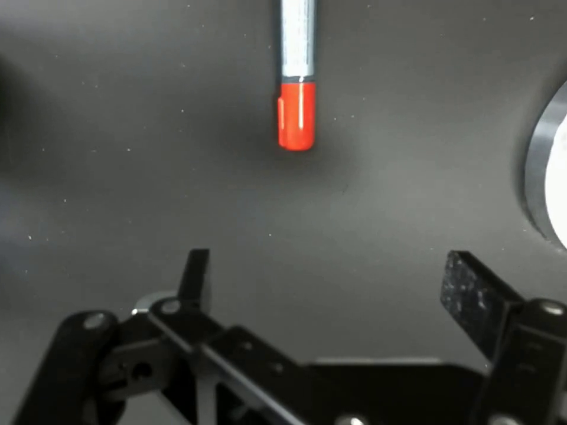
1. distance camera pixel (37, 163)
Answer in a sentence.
The distance from the camera to pixel (37, 163) is 24.3 cm.
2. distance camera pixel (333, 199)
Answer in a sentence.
The distance from the camera to pixel (333, 199) is 26.8 cm.
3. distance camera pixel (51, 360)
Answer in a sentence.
The distance from the camera to pixel (51, 360) is 9.0 cm.
